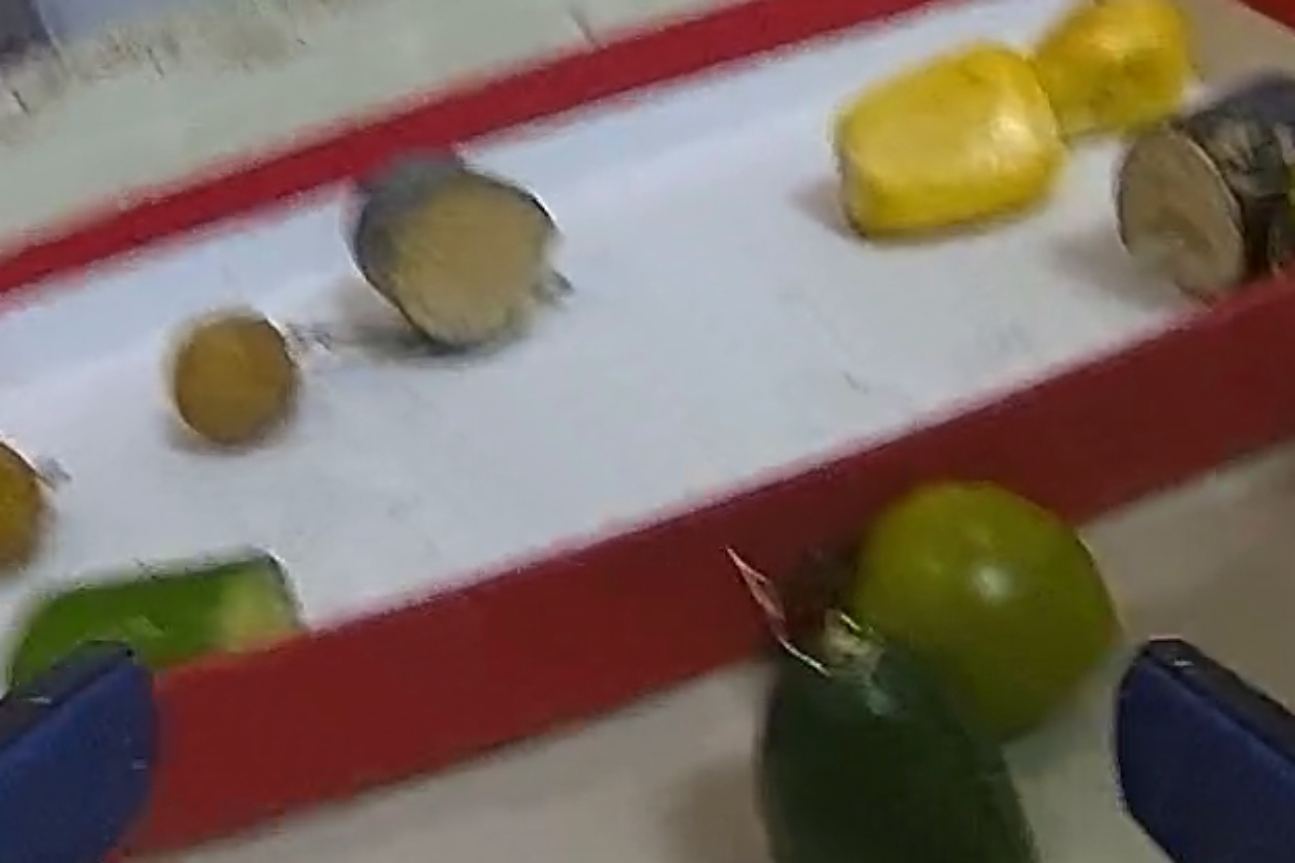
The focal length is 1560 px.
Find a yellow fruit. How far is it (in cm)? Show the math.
Location: (944, 146)
Endpoints: (839, 164), (1057, 120)
Size in pixels = √((1057 − 839)² + (164 − 120)²) = 222 px
Real size ≈ 4.8 cm
Distance = focal length × real size / size in pixels = 1560 × 4.8 / 222 = 33.7 cm
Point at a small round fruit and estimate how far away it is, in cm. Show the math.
Location: (229, 379)
Endpoints: (210, 317), (255, 440)
Size in pixels = √((255 − 210)² + (440 − 317)²) = 131 px
Real size ≈ 2.6 cm
Distance = focal length × real size / size in pixels = 1560 × 2.6 / 131 = 31.0 cm
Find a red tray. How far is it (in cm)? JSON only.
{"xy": [414, 681], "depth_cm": 20.5}
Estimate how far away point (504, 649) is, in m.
0.21
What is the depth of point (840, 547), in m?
0.21
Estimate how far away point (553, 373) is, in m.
0.31
